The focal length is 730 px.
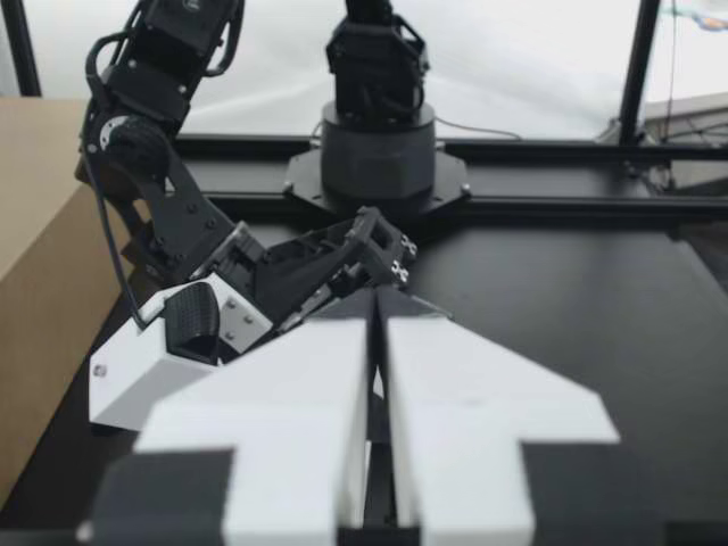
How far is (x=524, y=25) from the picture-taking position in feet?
2.969

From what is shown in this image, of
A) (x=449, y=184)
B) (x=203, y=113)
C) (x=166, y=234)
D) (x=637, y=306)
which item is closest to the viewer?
(x=166, y=234)

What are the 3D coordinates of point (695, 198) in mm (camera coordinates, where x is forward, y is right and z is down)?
(778, 332, -76)

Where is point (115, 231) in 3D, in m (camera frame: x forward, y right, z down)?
(0.616, -0.230, -0.032)

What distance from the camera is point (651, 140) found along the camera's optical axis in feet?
3.036

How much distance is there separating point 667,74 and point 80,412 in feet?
3.255

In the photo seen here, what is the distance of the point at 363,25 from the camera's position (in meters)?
0.616

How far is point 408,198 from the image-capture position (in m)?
0.756

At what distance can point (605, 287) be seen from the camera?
659 millimetres

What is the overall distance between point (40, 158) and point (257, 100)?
0.512 metres

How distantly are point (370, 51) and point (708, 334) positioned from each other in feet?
1.226

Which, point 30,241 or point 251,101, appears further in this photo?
point 251,101

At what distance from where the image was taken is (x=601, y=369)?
56.1 cm

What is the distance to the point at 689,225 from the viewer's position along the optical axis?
0.763m

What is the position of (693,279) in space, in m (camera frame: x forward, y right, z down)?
(0.674, 0.285, 0.009)

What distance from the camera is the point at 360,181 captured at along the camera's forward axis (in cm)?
74.1

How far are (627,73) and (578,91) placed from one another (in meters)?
0.079

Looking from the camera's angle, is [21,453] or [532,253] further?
[532,253]

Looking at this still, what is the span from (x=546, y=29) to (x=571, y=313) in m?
0.438

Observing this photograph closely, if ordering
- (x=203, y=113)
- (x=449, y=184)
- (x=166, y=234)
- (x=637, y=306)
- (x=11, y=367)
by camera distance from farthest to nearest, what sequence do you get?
(x=203, y=113) > (x=449, y=184) > (x=637, y=306) > (x=11, y=367) > (x=166, y=234)

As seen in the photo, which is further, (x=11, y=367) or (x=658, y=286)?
(x=658, y=286)

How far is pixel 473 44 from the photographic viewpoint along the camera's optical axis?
938mm

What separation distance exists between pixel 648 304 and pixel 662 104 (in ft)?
1.680
